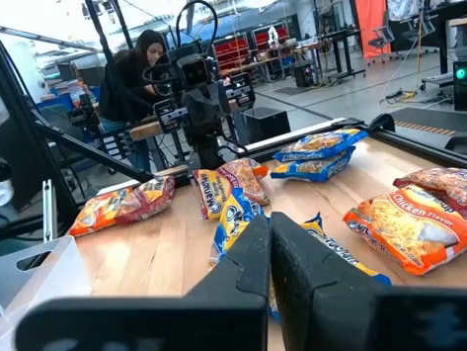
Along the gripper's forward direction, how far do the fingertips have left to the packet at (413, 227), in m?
The forward distance from the fingertips along the gripper's axis to the packet at (413, 227) is 0.190 meters.
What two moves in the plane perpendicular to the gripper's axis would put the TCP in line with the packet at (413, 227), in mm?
To center the packet at (413, 227) on the tool axis, the gripper moves 169 millimeters right and 103 millimeters down.
